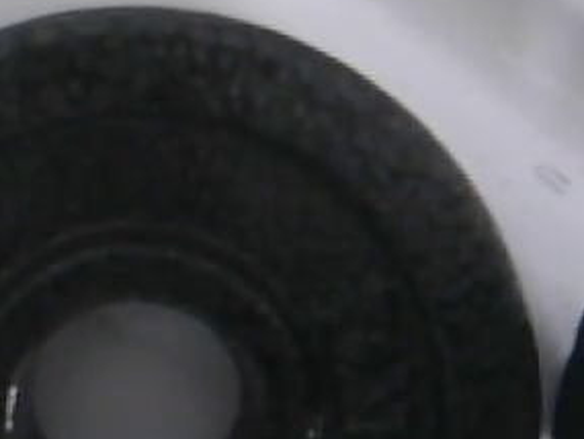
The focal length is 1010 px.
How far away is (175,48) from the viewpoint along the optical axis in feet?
0.33

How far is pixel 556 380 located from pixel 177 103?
57 millimetres

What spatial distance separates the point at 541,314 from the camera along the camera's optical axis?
4.88 inches

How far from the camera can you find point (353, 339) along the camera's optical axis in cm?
11.0

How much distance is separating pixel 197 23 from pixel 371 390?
4.2 centimetres

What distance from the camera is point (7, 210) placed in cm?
10.3

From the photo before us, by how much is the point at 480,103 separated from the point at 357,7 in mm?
18

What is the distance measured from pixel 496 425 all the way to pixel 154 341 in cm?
3.7

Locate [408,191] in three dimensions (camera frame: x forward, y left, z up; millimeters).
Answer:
(108, -12, 3)

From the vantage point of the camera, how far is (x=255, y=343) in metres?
0.11

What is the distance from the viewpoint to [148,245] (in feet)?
0.35

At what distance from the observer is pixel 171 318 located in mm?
112

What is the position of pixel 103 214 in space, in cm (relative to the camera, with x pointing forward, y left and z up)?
(10.4, 2.0, 0.0)

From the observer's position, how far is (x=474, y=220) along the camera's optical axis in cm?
10.9

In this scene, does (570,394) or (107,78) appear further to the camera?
(570,394)

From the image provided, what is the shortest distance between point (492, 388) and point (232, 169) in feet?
0.12

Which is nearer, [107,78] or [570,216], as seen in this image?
[107,78]

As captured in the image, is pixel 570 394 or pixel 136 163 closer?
pixel 136 163

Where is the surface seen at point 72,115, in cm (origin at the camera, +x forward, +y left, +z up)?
(10.2, 2.2, 1.0)

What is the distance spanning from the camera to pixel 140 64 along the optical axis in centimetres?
10.1

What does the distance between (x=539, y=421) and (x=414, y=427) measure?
13mm
